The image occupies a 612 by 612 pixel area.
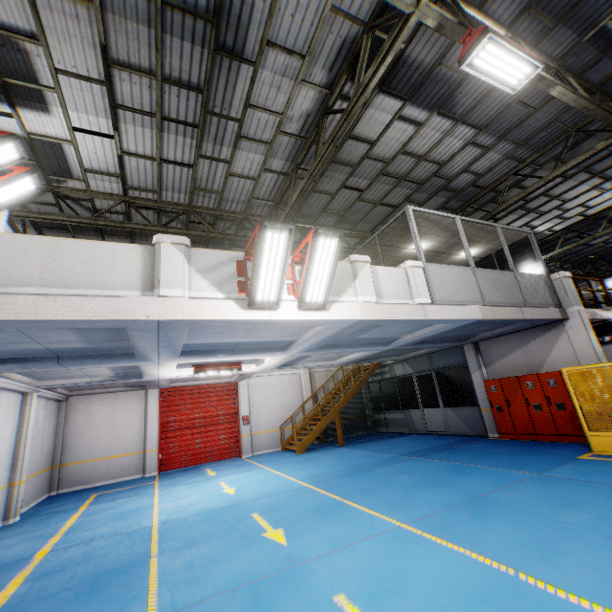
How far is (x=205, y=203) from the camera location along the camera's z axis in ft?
34.7

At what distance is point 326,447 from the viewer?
15445 millimetres

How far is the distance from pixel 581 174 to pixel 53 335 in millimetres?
17286

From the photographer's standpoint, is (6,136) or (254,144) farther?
(254,144)

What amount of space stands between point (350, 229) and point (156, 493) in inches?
479

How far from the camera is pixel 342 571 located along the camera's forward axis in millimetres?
4148

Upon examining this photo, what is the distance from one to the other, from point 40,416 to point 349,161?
14.0 m

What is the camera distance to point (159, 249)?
5336 millimetres

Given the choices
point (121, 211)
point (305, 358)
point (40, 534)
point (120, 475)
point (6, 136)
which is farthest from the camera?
point (120, 475)

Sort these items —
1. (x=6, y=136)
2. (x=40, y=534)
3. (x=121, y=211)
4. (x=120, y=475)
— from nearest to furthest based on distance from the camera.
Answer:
(x=6, y=136), (x=40, y=534), (x=121, y=211), (x=120, y=475)

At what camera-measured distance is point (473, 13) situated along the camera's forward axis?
19.6ft

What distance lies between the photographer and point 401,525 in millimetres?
5324

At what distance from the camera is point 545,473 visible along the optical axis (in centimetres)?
703

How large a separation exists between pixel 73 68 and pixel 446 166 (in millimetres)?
10313

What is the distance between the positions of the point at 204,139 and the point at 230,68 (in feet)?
6.68

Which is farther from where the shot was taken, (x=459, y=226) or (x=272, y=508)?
(x=459, y=226)

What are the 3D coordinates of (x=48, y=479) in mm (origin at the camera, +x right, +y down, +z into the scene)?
(-10133, 6824, 12031)

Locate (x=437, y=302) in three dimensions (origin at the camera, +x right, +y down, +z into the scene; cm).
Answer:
(340, -9, 792)

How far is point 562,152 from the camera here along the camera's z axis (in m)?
9.55

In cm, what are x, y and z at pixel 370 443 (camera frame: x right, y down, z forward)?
(313, 665, 1482)

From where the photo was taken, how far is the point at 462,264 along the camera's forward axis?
44.0ft

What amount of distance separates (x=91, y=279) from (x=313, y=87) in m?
6.27

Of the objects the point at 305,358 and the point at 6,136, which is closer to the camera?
the point at 6,136
